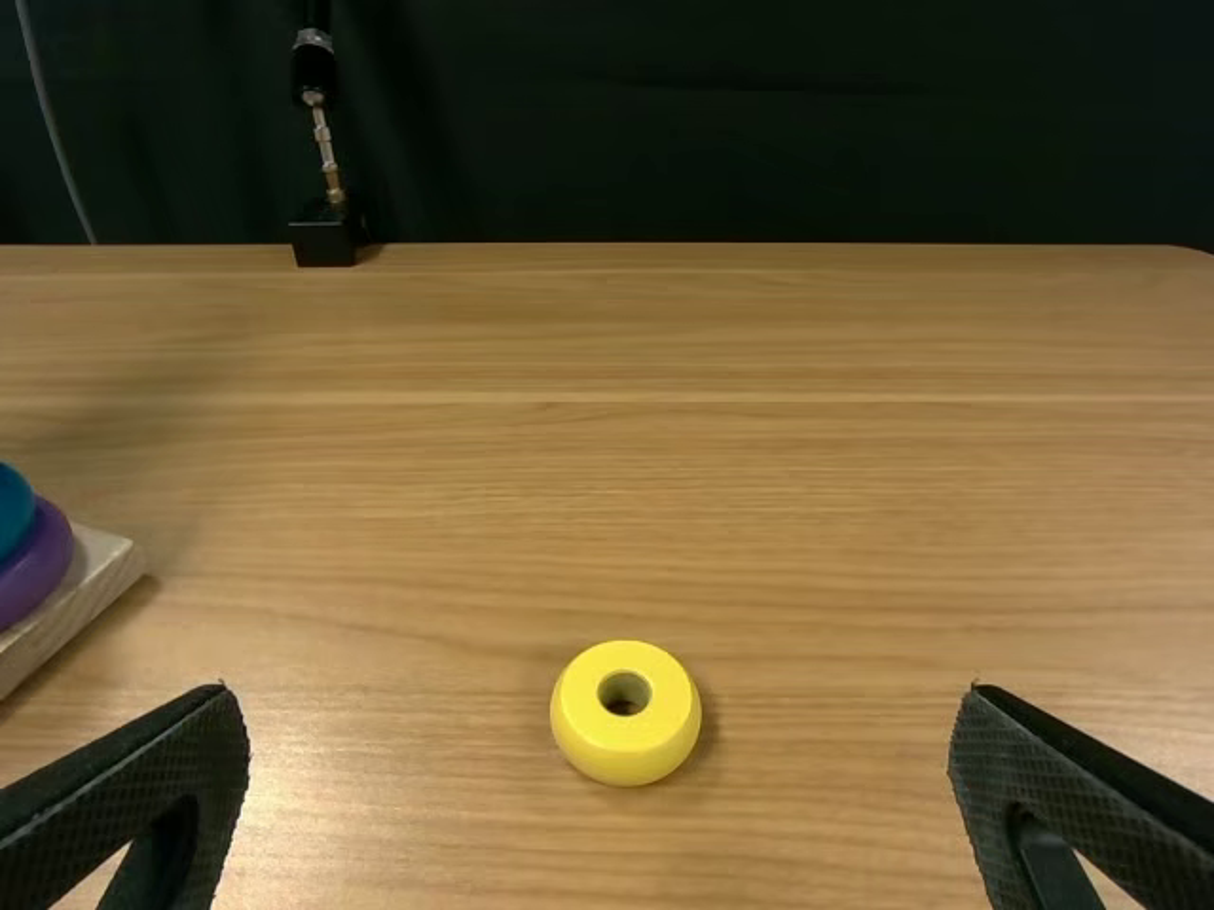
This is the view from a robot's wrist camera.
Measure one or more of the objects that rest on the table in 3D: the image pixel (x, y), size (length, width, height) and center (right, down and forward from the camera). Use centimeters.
1. yellow ring: [625, 713], [4.5, 4.5, 2.1], [0.6, 8.9, 24.2] cm

